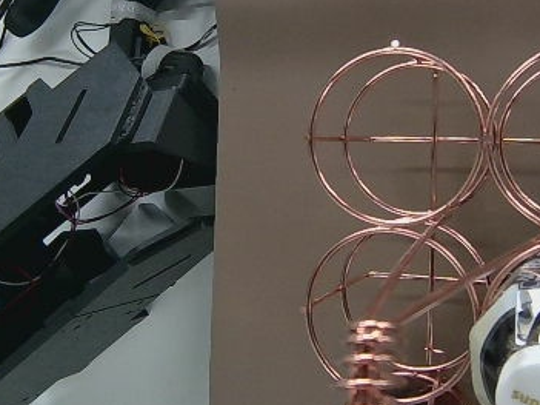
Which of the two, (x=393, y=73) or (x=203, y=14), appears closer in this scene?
(x=393, y=73)

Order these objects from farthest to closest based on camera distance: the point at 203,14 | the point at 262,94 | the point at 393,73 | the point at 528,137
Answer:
the point at 203,14
the point at 262,94
the point at 393,73
the point at 528,137

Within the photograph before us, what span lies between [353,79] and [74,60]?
0.337m

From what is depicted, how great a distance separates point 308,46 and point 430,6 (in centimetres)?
9.0

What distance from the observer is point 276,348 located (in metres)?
0.521

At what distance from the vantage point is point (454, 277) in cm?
46.9

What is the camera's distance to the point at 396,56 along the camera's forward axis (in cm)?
48.2

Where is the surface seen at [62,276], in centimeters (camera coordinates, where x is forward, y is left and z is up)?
(63.2, 17.9, -6.3)

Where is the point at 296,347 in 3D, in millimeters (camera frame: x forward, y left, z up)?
(515, -19, -102)

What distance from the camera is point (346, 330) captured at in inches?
19.68

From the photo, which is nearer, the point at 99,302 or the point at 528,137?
the point at 528,137

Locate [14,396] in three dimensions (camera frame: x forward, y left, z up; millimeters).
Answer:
(635, 218, -166)

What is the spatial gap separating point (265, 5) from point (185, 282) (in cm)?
27.2

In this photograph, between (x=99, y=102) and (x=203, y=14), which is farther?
(x=203, y=14)

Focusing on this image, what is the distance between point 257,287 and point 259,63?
0.163 meters

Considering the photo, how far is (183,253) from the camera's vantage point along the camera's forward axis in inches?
22.18

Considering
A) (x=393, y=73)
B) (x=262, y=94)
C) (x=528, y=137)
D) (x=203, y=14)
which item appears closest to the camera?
(x=528, y=137)

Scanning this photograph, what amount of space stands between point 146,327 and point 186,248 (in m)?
0.153

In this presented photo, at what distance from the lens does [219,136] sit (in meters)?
0.535

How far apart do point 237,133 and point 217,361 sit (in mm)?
169

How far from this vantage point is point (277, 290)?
520 mm

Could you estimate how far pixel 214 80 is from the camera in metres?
0.644

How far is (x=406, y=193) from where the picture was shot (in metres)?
0.481
